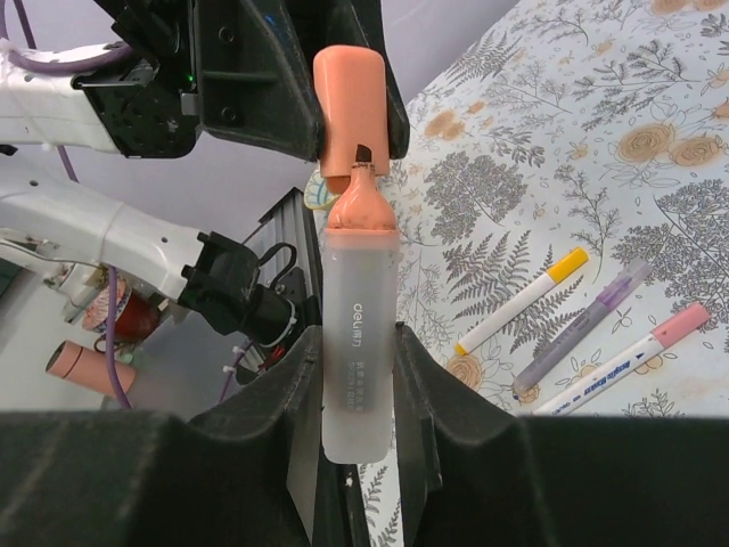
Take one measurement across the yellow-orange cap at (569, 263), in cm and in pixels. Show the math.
Real span ≈ 3.0 cm
Edge pixels: (551, 277), (585, 252)
Span in pixels = sqrt((585 - 551)^2 + (277 - 252)^2) = 42 px
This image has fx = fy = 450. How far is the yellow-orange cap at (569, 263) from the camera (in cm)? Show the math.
Depth = focal length * real span / span in pixels = 450 * 3.0 / 42 = 32.1 cm
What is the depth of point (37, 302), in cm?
225.3
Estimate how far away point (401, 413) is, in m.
0.108
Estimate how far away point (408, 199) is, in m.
0.536
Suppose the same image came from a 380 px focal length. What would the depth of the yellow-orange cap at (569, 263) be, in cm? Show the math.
Depth = focal length * real span / span in pixels = 380 * 3.0 / 42 = 27.1 cm
